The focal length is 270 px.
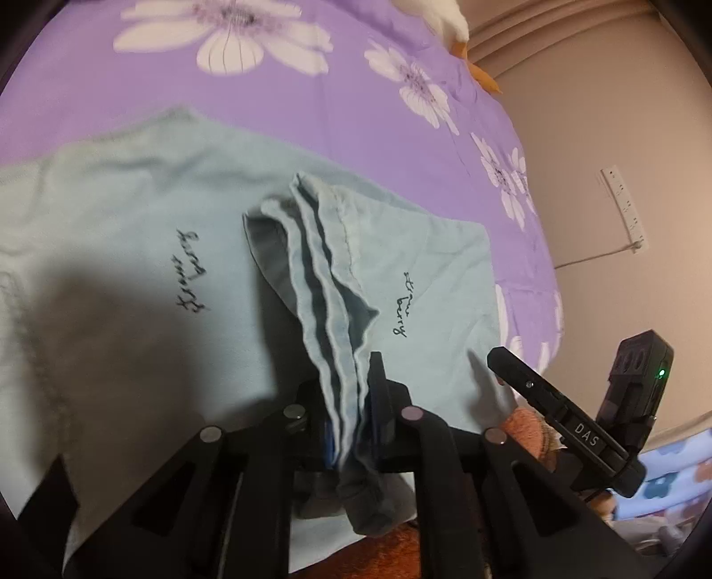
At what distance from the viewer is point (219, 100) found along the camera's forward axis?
0.390 feet

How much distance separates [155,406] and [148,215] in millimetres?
69

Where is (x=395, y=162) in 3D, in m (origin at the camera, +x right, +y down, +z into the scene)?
(0.034, -0.113, 0.222)

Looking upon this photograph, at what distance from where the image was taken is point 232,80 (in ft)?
0.42

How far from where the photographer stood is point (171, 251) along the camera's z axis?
8.6cm

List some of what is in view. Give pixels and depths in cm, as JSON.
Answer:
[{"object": "pant legs", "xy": [329, 307], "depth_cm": 9.8}, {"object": "purple flowered bedspread", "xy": [311, 103], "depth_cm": 17.1}]

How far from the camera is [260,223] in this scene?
11.0 centimetres

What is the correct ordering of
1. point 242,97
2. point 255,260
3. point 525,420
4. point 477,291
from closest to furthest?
point 255,260 < point 242,97 < point 477,291 < point 525,420

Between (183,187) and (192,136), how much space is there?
24 millimetres

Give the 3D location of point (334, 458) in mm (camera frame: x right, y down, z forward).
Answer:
(-7, 53, 74)

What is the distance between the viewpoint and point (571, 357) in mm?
928

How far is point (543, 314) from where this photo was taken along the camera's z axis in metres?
0.45

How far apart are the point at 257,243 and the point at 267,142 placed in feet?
0.16

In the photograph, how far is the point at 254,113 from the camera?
13.4cm

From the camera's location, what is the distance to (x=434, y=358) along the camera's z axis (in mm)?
159

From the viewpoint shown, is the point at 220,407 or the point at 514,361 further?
the point at 514,361

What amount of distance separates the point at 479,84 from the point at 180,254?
0.90 m

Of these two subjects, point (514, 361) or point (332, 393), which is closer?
point (332, 393)
